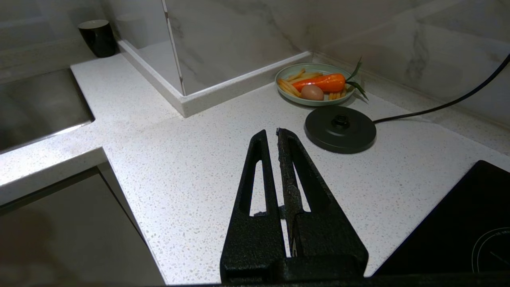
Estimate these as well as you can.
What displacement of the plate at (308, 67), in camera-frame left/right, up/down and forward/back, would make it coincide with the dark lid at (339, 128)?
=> 0.8 inches right, 7.0 inches down, 7.5 inches back.
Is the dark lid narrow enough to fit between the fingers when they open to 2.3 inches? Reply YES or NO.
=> NO.
